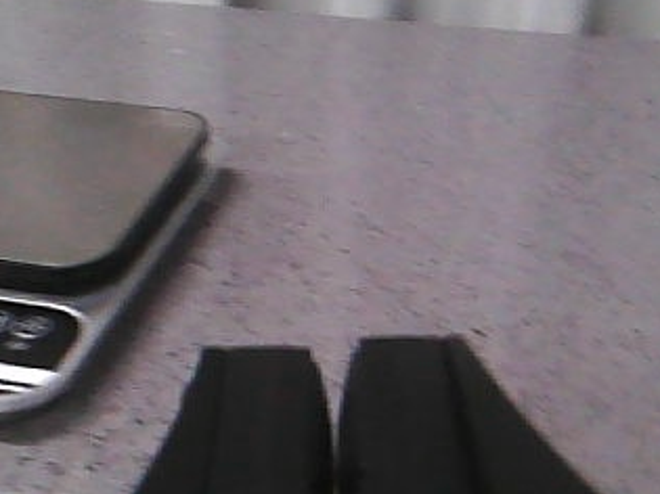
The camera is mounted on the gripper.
Input: Let me know the depth of the surface at (581, 312). Roughly is fine.
Output: 430 mm.
Input: Quick one: the surface at (283, 155) or the surface at (185, 432), which is farther out from the camera?
Output: The surface at (283, 155).
Input: I'd like the distance from the camera to the surface at (658, 220). Roughly is fine.
Output: 497 mm.
Input: Is the surface at (239, 170) further away from the camera than the surface at (103, 319)?
Output: Yes.
